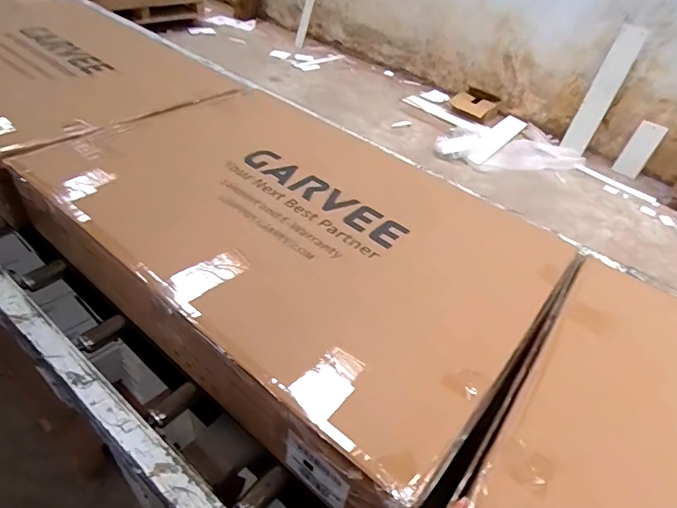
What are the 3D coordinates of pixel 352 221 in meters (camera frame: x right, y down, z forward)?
(0.027, -0.058, 0.806)

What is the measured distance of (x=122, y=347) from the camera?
4.334 ft

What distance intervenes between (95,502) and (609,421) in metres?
1.344

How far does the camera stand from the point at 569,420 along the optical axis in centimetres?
54.8

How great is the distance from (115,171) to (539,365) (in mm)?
916

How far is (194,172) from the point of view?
109.0 cm

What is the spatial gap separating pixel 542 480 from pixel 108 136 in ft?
3.073

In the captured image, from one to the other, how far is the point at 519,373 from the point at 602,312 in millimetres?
195

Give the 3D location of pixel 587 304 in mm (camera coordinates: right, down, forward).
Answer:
(400, 82, 690)

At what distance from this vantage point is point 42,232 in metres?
0.809

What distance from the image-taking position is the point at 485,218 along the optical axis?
926 millimetres

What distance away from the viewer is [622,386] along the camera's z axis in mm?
587

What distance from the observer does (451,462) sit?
1.637 ft

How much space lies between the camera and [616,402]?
22.50 inches

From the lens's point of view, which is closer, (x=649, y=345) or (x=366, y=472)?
(x=366, y=472)

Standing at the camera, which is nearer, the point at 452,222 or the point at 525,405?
the point at 525,405

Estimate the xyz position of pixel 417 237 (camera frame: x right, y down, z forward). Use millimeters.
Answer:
(142, -29, 781)

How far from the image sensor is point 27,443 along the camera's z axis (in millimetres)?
1271

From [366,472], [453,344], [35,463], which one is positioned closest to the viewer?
[366,472]

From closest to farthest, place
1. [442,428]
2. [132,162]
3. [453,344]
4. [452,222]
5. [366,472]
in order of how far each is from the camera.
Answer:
[366,472], [442,428], [453,344], [452,222], [132,162]

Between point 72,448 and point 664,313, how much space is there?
152.5cm

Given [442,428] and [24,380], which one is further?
[24,380]

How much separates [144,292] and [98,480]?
2.994 feet
